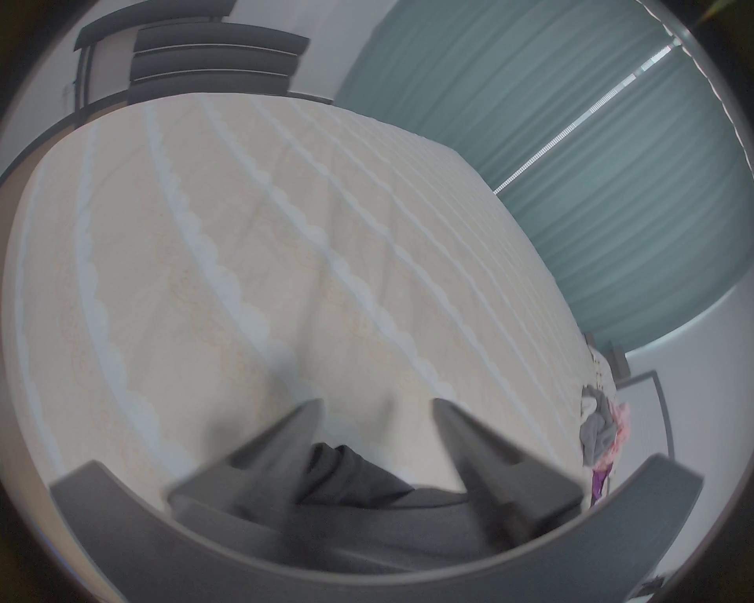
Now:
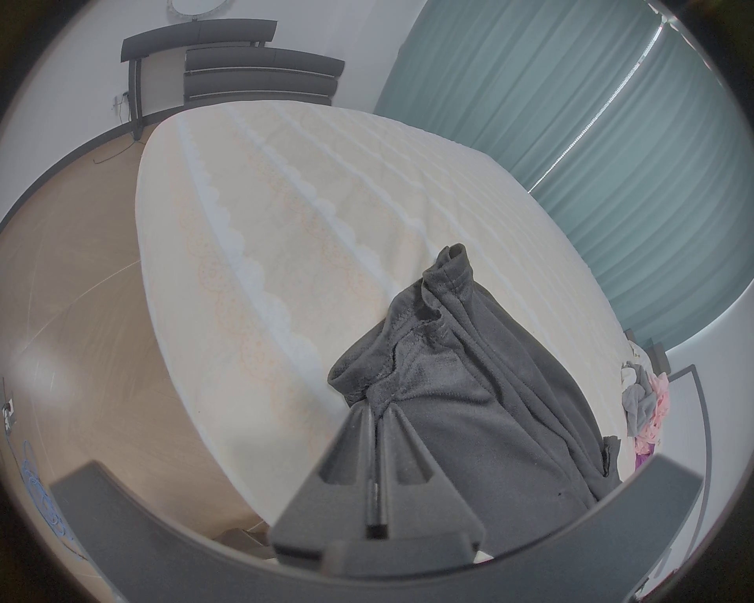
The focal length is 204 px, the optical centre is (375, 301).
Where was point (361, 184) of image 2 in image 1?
[193, 270]
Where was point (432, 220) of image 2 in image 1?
[321, 322]
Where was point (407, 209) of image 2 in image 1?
[272, 312]
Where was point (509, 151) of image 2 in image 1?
[479, 145]
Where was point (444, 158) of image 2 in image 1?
[393, 160]
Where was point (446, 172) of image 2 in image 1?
[388, 186]
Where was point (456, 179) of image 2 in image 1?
[402, 195]
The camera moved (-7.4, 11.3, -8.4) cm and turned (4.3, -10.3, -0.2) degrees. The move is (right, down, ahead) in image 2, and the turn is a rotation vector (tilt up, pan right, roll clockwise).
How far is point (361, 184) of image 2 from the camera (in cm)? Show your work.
Match in image 1: (193, 270)
Lens distortion: too large to triangulate
Depth ≈ 19.8 cm
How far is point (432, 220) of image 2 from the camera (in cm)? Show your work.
Match in image 1: (321, 322)
Lens distortion: small
Without the rotation = (321, 322) rotated by (-4.3, 10.3, 0.2) degrees = (358, 337)
Shift in y = 337 - 220 = 117 px
Pixels from centre = 337 - 301 = 36 px
Depth = (focal length × move down - pixels from centre × move ahead) / shift = (204 × 11.3 - 36 × (-8.4)) / 117 = (2305.2 - (-302.4)) / 117 = 2607.6 / 117 = 22.3 cm
